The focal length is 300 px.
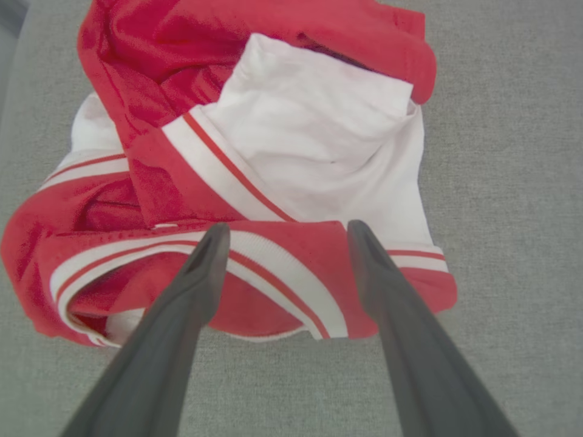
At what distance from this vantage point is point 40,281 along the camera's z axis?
0.143 m

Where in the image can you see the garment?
[305,133]

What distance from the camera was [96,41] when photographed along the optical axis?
0.527 ft

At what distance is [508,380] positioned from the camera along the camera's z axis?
6.33 inches

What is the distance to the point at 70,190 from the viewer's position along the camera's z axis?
145 millimetres

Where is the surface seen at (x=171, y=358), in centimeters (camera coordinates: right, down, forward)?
(-2.6, 3.0, 6.5)

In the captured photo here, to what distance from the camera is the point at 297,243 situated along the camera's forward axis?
4.78 inches

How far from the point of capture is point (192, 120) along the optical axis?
0.442 feet

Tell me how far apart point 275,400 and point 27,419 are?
0.163 metres

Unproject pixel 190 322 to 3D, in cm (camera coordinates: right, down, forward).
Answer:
(-2.5, 2.5, 7.4)

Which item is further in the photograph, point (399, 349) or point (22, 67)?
point (22, 67)

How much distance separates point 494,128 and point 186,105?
0.619ft

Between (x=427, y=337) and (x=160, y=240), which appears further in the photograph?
(x=160, y=240)

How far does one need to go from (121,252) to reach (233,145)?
66 millimetres

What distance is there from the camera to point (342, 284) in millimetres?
126

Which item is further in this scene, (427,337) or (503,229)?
(503,229)

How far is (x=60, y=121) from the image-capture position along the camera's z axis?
203 millimetres

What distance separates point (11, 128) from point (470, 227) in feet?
1.047
